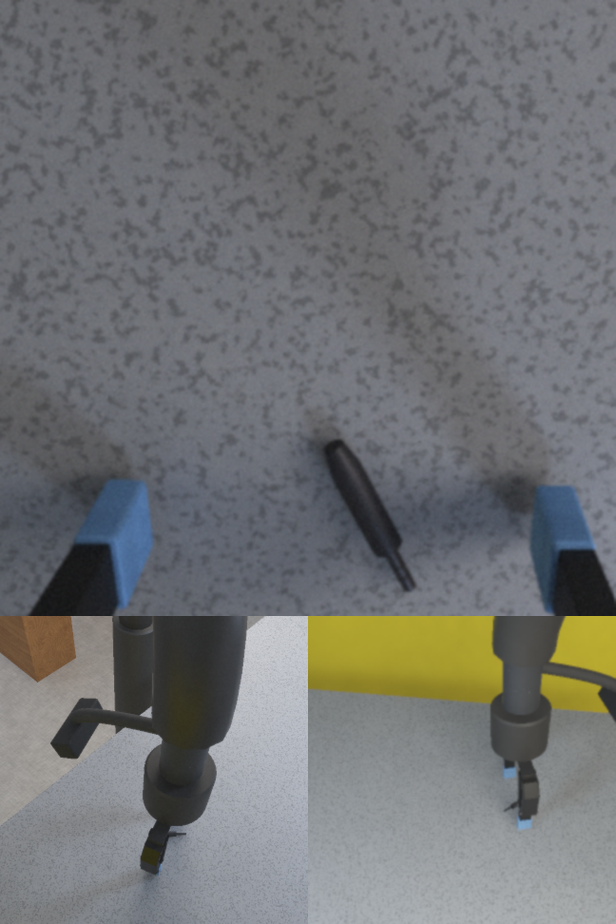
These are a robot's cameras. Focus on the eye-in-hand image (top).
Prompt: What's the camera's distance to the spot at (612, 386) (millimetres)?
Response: 170 millimetres

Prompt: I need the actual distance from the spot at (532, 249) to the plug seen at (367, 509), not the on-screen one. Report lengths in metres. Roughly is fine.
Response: 0.07 metres

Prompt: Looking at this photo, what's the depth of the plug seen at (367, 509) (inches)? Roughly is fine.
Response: 7 inches

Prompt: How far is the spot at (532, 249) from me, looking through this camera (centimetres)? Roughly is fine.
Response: 16 centimetres

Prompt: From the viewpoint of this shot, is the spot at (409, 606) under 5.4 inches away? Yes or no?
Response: No

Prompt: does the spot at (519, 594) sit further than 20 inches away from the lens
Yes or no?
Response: No

